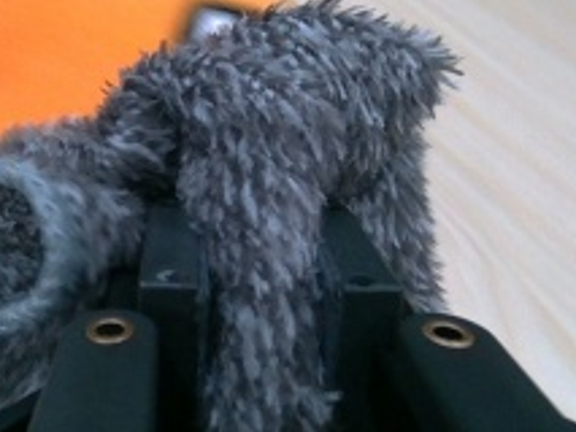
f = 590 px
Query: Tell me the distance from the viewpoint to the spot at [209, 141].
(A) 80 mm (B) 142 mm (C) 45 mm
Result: A
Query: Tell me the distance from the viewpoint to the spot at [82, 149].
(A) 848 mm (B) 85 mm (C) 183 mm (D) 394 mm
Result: B
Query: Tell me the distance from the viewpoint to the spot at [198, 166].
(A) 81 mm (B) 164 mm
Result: A
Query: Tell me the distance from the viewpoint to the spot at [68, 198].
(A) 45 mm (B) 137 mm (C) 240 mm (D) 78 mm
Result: D
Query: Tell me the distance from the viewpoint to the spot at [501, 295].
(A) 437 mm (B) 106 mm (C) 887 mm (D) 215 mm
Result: D
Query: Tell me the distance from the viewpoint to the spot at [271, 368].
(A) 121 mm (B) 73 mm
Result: B
